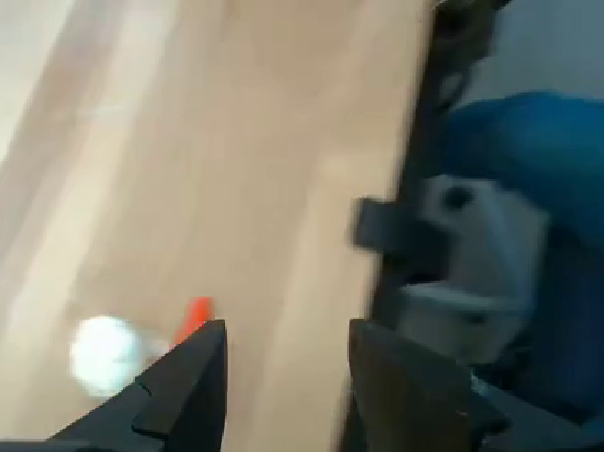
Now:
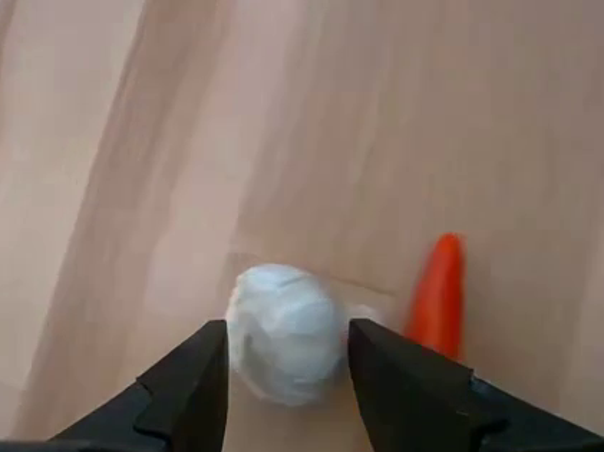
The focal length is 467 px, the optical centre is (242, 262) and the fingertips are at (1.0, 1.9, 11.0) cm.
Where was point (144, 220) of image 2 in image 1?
[4, 275]
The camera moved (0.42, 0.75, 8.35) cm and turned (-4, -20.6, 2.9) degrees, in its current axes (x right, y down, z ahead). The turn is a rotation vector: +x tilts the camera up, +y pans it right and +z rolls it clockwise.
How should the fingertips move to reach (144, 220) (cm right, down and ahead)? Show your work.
In image 1: (4, 275)
Lens distortion: small
With the camera's turn undone = (4, 275) rotated by (4, 20.6, -2.9) degrees = (190, 249)
Disparity in x = 190 - 144 = 46 px
Pixels from centre = 190 - 242 = -52 px
Depth = (focal length * move right - pixels from centre * move ahead) / disparity = (467 * 0.42 - (-52) * 8.35) / 46 = (196.14 - (-434.2)) / 46 = 630.34 / 46 = 13.7 cm
Right of the camera = (x - centre x) * depth / focal length = (144 - 242) * 13.7 / 467 = -2.9 cm
Down from the camera = (y - centre y) * depth / focal length = (220 - 262) * 13.7 / 467 = -1.2 cm
From the fingertips = (right, down, depth) - fingertips = (-2.9, -1.2, 13.7) - (1.0, 1.9, 11.0) = (-3.9, -3.1, 2.7) cm
Would the fingertips close on that exact spot? no
